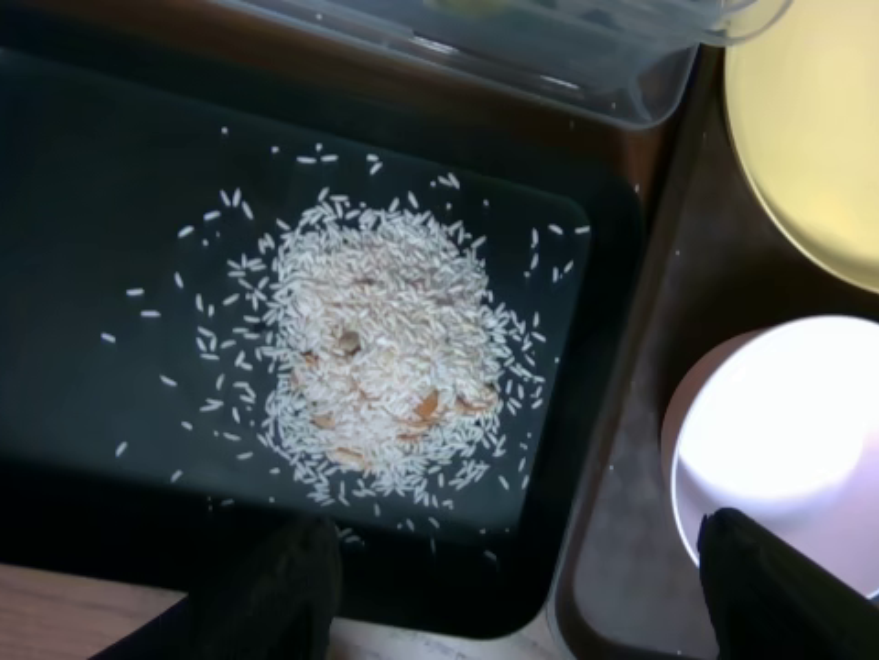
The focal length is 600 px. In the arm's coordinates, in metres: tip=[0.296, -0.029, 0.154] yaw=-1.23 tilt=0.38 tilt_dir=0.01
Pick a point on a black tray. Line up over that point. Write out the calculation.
Black tray: pixel (32, 506)
Spot straight below the gripper: (464, 374)
Error right in the image ≈ -0.175 m
Error up in the image ≈ -0.055 m
Image right, in the arm's axes = (cos(yaw), sin(yaw)) = (cos(-1.23), sin(-1.23)) = (0.334, -0.942)
Image up, in the arm's axes = (-sin(yaw), cos(yaw)) = (0.942, 0.334)
Move = error right · image right + error up · image up = -0.175 · (0.334, -0.942) + (-0.055) · (0.942, 0.334) = (-0.110, 0.146) m
Goal = tip + move = (0.296, -0.029) + (-0.110, 0.146) = (0.186, 0.117) m
Distance to move = √((-0.110)² + 0.146²) = 0.183 m
Lined up before moving (within 0.02 m)? 0.183 ≥ 0.02, so no
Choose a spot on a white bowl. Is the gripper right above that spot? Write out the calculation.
White bowl: pixel (813, 437)
Spot straight below the gripper: (464, 374)
Error right in the image ≈ 0.162 m
Error up in the image ≈ -0.032 m
Image right, in the arm's axes = (cos(yaw), sin(yaw)) = (cos(-1.23), sin(-1.23)) = (0.334, -0.942)
Image up, in the arm's axes = (-sin(yaw), cos(yaw)) = (0.942, 0.334)
Move = error right · image right + error up · image up = 0.162 · (0.334, -0.942) + (-0.032) · (0.942, 0.334) = (0.024, -0.163) m
Goal = tip + move = (0.296, -0.029) + (0.024, -0.163) = (0.320, -0.192) m
Distance to move = √(0.024² + (-0.163)²) = 0.165 m
Lined up (within 0.02 m)? 0.165 ≥ 0.02, so no
